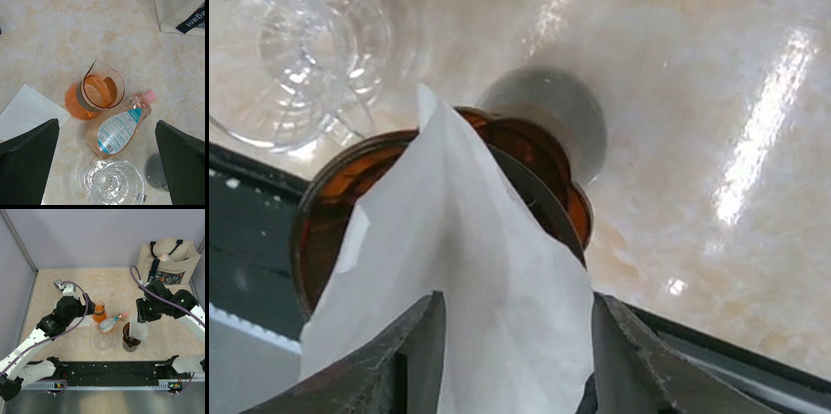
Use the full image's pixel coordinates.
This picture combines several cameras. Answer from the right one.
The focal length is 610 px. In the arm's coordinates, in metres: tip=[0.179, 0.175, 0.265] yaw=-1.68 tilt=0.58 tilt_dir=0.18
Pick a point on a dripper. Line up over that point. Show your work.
Dripper: pixel (333, 211)
Spot straight below the gripper: (532, 273)
Error right in the image ≈ -0.075 m
Error up in the image ≈ 0.004 m
Image right, in the arm's axes = (cos(yaw), sin(yaw)) = (cos(-1.68), sin(-1.68)) = (-0.109, -0.994)
Image up, in the arm's axes = (-sin(yaw), cos(yaw)) = (0.994, -0.109)
Move = error right · image right + error up · image up = -0.075 · (-0.109, -0.994) + 0.004 · (0.994, -0.109) = (0.012, 0.074) m
Target = tip + move = (0.179, 0.175) + (0.012, 0.074) = (0.191, 0.249) m
Distance to move = √(0.012² + 0.074²) = 0.075 m
Lined up before the move (within 0.02 m)? 0.075 ≥ 0.02, so no
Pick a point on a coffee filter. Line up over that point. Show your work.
Coffee filter: pixel (478, 294)
Spot straight below the gripper: (532, 273)
Error right in the image ≈ -0.016 m
Error up in the image ≈ -0.009 m
Image right, in the arm's axes = (cos(yaw), sin(yaw)) = (cos(-1.68), sin(-1.68)) = (-0.109, -0.994)
Image up, in the arm's axes = (-sin(yaw), cos(yaw)) = (0.994, -0.109)
Move = error right · image right + error up · image up = -0.016 · (-0.109, -0.994) + (-0.009) · (0.994, -0.109) = (-0.007, 0.017) m
Target = tip + move = (0.179, 0.175) + (-0.007, 0.017) = (0.172, 0.192) m
Distance to move = √((-0.007)² + 0.017²) = 0.018 m
Lined up before the move (within 0.02 m)? 0.018 < 0.02, so yes
